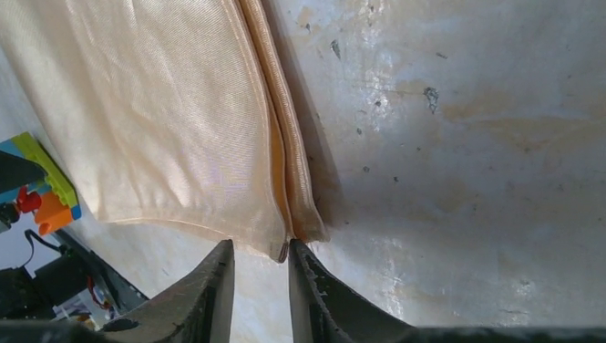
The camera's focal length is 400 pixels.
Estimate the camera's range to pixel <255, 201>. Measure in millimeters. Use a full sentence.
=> The range from the camera to pixel <255, 201> is 165 mm.
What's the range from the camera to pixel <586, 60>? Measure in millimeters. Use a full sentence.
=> Along the camera's viewing axis, pixel <586, 60> is 78 mm out.
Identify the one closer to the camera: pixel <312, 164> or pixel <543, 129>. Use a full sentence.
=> Comparing pixel <312, 164> with pixel <543, 129>, the nearer to the camera is pixel <543, 129>.
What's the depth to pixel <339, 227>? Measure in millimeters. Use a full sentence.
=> The estimated depth of pixel <339, 227> from the camera is 146 mm.
